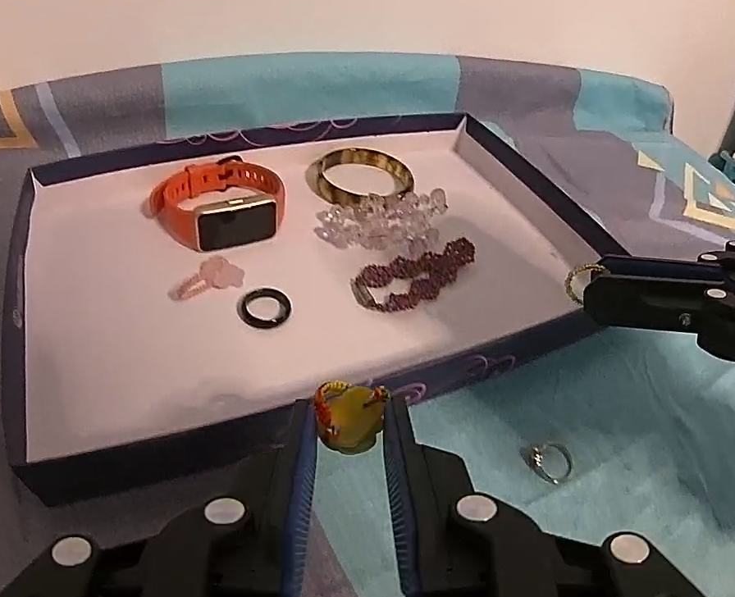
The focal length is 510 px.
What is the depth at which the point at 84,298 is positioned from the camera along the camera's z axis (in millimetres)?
207

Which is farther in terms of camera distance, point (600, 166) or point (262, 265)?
point (600, 166)

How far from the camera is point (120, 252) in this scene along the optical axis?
0.233 metres

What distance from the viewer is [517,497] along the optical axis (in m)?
0.178

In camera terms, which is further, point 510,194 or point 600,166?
point 600,166

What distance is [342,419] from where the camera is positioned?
12.4 cm

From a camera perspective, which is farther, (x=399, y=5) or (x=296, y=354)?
(x=399, y=5)

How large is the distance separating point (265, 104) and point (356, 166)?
3.77 inches

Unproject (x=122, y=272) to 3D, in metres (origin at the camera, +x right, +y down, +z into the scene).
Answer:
(-0.118, -0.012, 0.224)

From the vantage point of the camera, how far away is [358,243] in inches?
10.42

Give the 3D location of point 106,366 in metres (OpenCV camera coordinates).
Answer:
(-0.107, 0.028, 0.186)

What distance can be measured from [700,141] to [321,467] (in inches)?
34.11

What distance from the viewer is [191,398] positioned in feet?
0.606

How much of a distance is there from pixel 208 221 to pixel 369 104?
0.219 metres

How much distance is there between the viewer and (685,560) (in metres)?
0.160

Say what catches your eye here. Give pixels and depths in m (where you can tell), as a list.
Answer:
- gold bangle (360,173)
- black ring (266,307)
- silver ring (547,460)
- orange watch (219,212): 0.231 m
- pink clip (207,282): 0.226 m
- dark blue tray (30,380)

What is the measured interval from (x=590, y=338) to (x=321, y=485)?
6.19 inches

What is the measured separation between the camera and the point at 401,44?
1.283 feet
